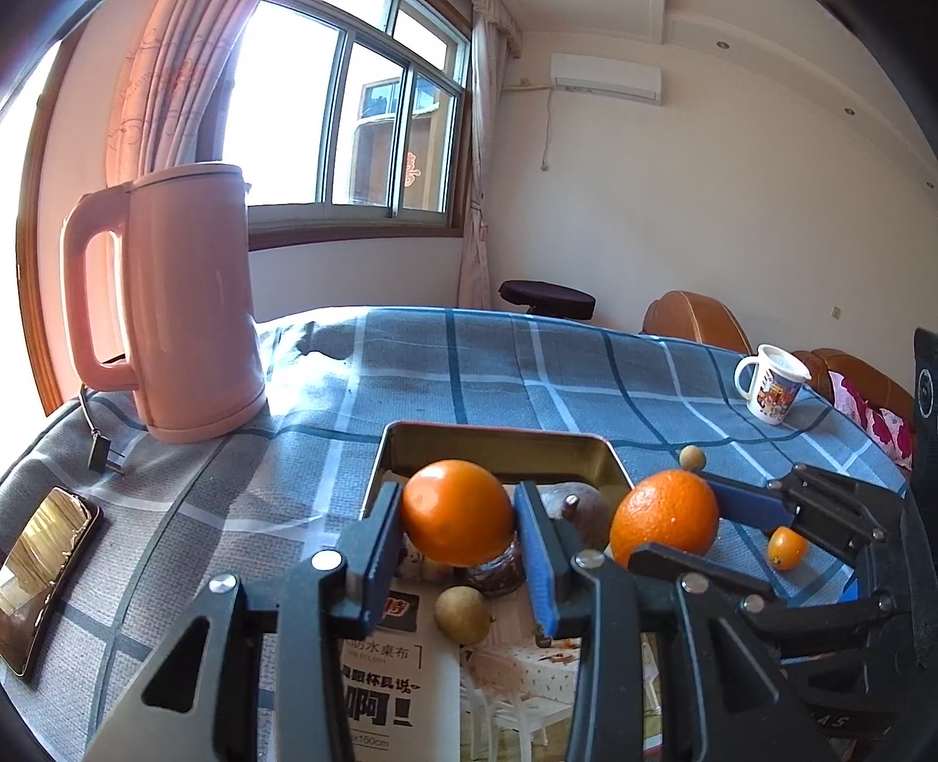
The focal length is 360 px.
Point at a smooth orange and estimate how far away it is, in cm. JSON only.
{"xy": [457, 512], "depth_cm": 10.2}
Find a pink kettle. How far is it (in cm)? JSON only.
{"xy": [193, 371], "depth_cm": 23.7}
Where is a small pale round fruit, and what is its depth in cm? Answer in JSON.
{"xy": [461, 612], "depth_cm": 14.2}
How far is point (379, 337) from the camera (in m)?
0.386
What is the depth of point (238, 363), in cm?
27.2
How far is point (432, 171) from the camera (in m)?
1.949
